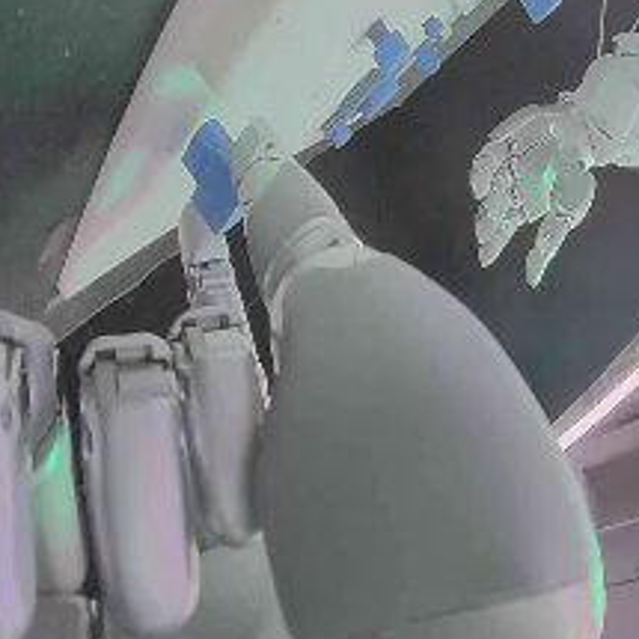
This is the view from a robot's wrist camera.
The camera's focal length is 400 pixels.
real distance the spot at (108, 114) to the spot at (7, 170) (centimeters) ... 3.0
real distance the spot at (539, 370) to the spot at (10, 87) (centimeters) ... 152.5
real distance the spot at (96, 248) to the spot at (554, 298) (centimeters) ... 137.4
